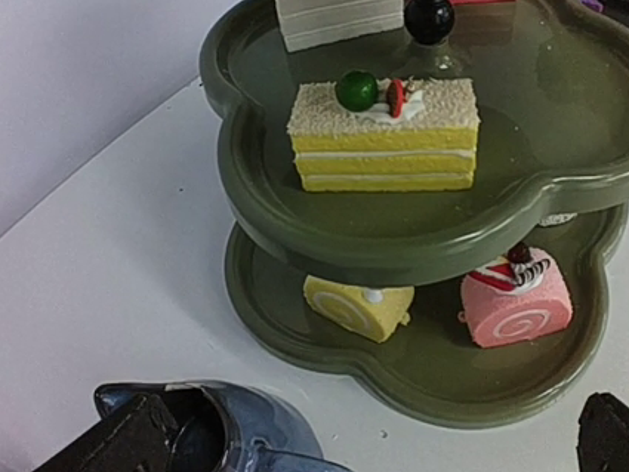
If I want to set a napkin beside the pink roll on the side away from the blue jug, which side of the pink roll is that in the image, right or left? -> right
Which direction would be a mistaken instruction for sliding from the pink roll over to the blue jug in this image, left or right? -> right
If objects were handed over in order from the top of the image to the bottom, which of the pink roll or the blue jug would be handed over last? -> the blue jug
